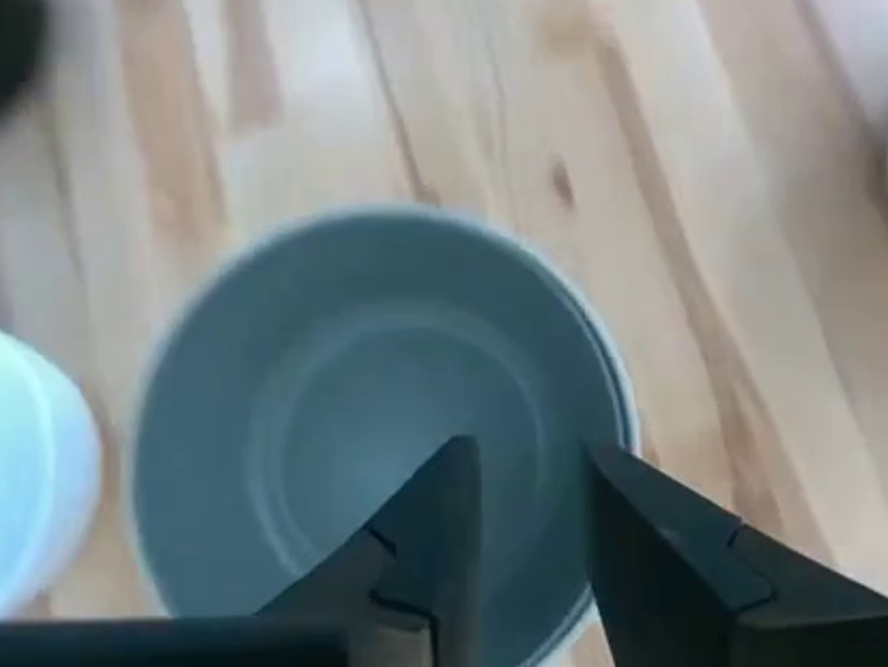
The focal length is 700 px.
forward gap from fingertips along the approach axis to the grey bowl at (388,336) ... 6.6in
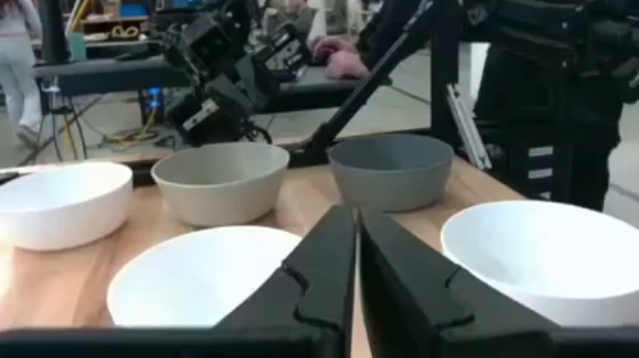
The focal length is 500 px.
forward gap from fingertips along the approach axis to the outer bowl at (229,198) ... 13.9in
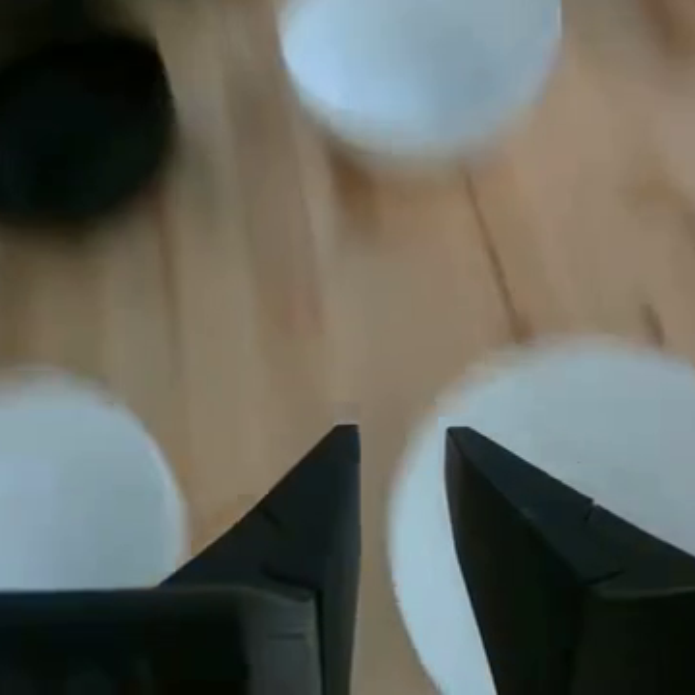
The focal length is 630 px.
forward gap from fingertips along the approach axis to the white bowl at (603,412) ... 6.8in
